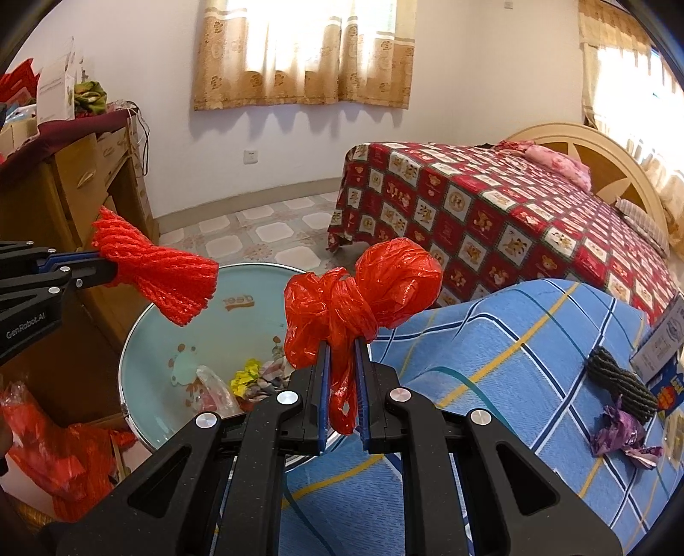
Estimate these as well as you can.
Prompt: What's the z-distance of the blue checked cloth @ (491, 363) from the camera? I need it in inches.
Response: 7.2

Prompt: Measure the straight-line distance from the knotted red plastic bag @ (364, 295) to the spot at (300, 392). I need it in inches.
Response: 2.1

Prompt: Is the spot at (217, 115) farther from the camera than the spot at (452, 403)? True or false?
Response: true

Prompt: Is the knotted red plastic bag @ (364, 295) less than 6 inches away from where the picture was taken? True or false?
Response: true

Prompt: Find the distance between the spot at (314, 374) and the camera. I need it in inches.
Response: 3.5

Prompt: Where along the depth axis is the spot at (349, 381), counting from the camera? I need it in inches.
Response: 4.4

